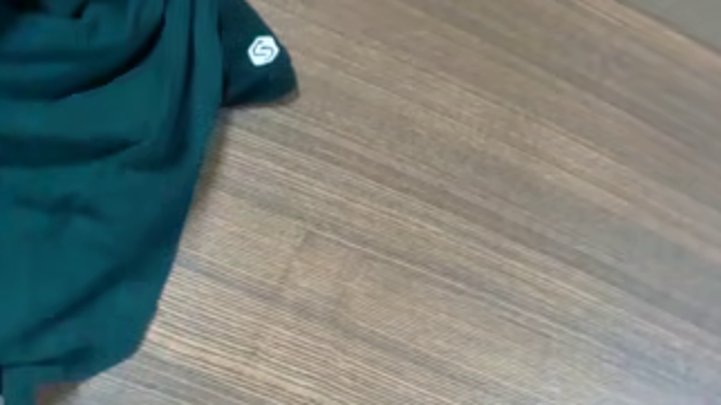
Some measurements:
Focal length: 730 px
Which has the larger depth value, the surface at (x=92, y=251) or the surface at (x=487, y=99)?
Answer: the surface at (x=487, y=99)
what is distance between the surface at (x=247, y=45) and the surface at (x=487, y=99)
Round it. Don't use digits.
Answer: seven inches
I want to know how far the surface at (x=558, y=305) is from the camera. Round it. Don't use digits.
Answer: eighteen inches
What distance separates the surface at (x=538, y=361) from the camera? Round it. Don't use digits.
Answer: eighteen inches
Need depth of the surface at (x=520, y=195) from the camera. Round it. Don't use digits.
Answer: nineteen inches
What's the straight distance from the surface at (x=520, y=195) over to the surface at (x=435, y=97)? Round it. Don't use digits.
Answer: three inches
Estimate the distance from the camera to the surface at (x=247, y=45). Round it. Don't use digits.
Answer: seventeen inches
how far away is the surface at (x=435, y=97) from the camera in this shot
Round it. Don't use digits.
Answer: twenty inches
